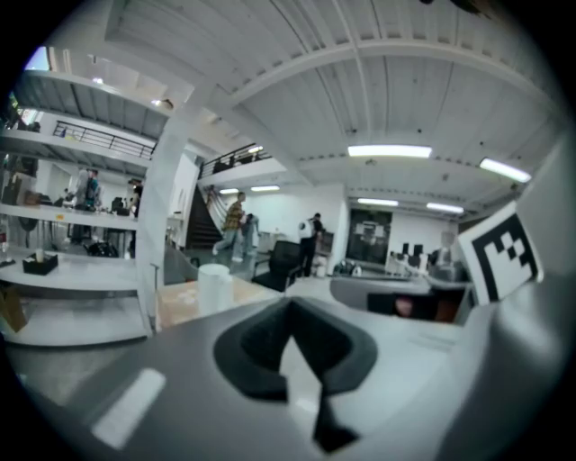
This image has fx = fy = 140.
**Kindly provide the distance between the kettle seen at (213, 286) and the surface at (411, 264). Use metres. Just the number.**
3.64

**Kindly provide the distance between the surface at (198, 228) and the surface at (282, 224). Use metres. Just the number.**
2.63

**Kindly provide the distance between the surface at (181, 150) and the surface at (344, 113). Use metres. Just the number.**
2.08

